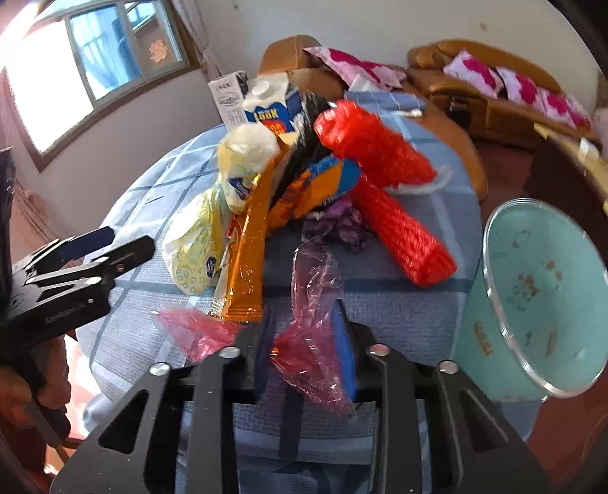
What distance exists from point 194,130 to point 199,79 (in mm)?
583

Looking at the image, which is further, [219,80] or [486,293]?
[219,80]

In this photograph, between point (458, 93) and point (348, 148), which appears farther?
point (458, 93)

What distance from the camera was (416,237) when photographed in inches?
4.63

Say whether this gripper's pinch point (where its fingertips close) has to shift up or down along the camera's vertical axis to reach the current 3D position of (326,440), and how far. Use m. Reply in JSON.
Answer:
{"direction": "down", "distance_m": 0.069}

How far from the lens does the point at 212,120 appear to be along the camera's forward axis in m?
2.021

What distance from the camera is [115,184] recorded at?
1103mm

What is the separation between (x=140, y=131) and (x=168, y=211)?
5.086ft

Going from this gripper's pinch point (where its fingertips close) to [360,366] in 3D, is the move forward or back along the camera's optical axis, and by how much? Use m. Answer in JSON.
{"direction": "back", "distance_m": 0.060}

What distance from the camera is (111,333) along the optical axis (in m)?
0.161

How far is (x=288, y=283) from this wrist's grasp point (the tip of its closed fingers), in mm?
41

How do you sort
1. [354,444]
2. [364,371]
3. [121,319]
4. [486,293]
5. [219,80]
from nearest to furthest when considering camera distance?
[364,371] → [354,444] → [486,293] → [121,319] → [219,80]

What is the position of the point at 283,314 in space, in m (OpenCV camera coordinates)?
(-0.011, 0.042, 0.149)

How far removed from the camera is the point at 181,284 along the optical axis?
0.162 meters

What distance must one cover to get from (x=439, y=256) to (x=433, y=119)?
3.264 ft

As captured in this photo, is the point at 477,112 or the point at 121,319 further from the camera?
the point at 477,112

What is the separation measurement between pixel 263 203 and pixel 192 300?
100mm

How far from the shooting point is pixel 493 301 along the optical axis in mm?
127

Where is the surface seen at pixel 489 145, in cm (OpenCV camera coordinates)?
(145.3, -80.0, 123.1)

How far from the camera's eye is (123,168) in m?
1.149

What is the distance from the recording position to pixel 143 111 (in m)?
1.200

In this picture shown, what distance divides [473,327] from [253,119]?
1.274ft

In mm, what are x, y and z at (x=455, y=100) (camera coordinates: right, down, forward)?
(1055, -1010, 1094)

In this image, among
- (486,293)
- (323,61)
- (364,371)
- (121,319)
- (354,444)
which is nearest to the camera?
(364,371)

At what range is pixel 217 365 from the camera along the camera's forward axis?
0.065 m

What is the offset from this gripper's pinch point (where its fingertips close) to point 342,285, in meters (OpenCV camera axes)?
(0.025, -0.014, 0.015)

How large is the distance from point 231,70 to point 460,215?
270.0cm
